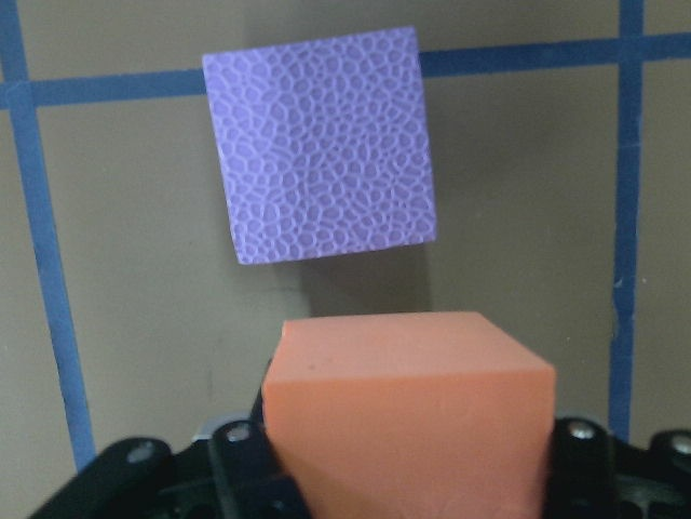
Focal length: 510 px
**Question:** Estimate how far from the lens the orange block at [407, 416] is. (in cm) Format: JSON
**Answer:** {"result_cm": 10.5}

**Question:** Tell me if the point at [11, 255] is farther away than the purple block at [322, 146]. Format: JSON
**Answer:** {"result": true}

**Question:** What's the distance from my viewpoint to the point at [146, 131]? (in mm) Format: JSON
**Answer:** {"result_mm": 199}

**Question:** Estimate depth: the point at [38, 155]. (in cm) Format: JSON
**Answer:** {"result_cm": 19.8}

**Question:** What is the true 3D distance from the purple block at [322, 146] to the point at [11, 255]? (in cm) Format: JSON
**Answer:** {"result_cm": 15.1}

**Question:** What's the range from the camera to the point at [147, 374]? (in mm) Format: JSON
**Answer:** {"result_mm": 218}

